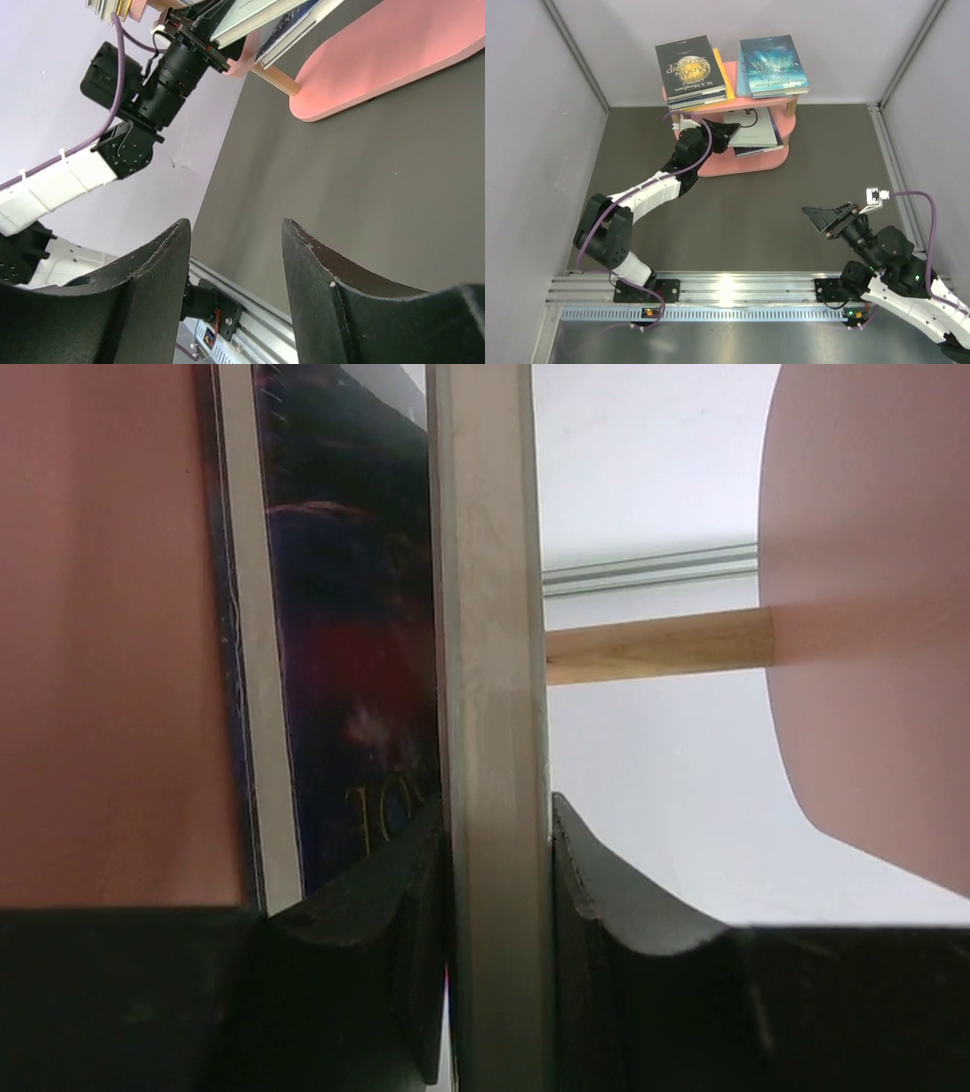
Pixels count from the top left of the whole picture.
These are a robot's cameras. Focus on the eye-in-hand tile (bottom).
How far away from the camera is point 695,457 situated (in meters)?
0.576

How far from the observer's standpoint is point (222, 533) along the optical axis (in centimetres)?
13.2

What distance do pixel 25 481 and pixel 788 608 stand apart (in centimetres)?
25.9

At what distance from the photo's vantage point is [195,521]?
0.129m

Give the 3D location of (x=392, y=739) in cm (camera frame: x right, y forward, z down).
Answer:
(-2.6, 16.6, 0.3)

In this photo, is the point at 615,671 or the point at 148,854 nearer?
the point at 148,854

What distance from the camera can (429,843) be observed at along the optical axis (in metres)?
0.106

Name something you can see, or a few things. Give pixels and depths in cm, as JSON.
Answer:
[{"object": "purple galaxy book", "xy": [347, 667], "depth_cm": 15.2}, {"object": "wooden post", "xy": [653, 647], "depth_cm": 29.5}, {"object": "pale book", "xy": [485, 667], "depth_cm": 10.5}]

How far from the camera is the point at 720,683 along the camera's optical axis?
73.8 cm

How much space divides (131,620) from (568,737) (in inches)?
27.18

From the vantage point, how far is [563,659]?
30.8 cm

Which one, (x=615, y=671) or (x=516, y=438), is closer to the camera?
(x=516, y=438)

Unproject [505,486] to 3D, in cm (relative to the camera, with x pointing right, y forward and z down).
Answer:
(0.4, 10.7, -4.3)

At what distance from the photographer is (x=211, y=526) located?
5.19 inches

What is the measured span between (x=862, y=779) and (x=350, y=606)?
16.5 centimetres

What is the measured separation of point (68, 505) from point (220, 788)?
0.061 meters

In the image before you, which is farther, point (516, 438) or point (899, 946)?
point (516, 438)

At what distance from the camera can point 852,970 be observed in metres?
0.031
